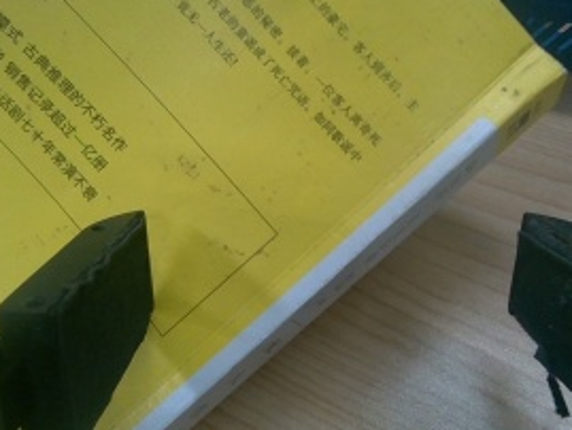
Please tell me the depth of the yellow book seen at (160, 116) as seen from the camera. A rough figure will do. 11 cm
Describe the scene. A yellow book with Chinese text and a pale strip along its spine lies at an angle on a light wood-grain surface. Two dark gripper fingers are visible at the left and right edges of the view.
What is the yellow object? A book
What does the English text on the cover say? The text on the cover is in Chinese, not English.
